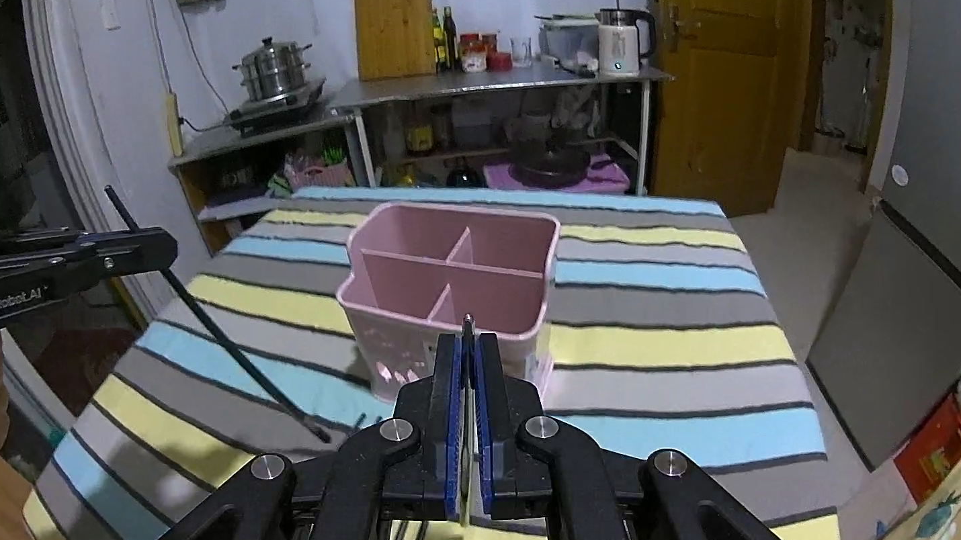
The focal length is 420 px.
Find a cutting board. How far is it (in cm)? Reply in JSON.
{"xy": [392, 6], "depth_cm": 142.6}
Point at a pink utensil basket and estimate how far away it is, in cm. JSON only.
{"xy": [429, 266], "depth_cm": 29.4}
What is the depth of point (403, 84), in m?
1.406
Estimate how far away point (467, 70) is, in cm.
149.7
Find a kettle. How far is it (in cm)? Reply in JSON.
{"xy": [619, 36], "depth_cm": 117.5}
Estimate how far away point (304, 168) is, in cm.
134.4
